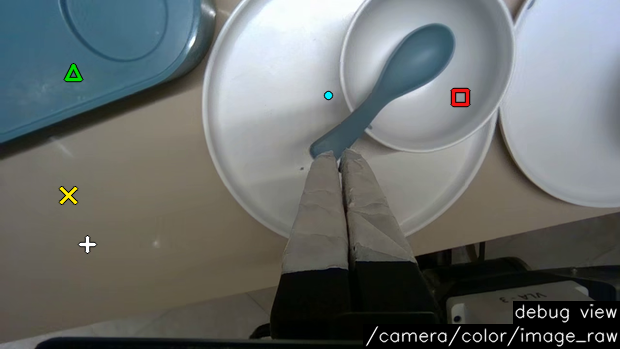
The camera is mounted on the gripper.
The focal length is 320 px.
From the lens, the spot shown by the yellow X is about 28 centimetres away.
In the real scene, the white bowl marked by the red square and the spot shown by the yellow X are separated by 34 centimetres, point to point.
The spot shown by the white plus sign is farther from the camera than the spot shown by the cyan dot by 4 centimetres.
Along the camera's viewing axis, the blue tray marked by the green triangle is 22 centimetres out.
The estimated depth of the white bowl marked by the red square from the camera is 23 centimetres.
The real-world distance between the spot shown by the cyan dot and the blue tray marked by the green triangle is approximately 19 centimetres.
